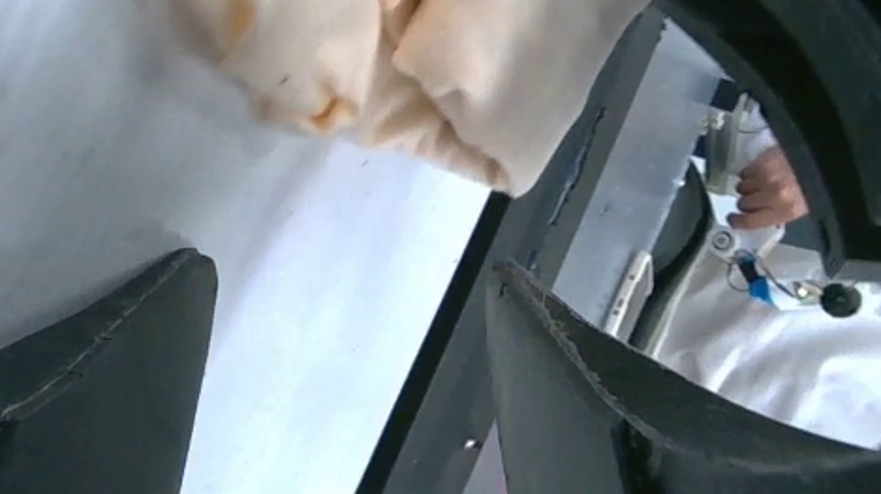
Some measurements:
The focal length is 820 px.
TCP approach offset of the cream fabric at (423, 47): 35 mm.
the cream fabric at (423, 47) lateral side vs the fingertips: Right.
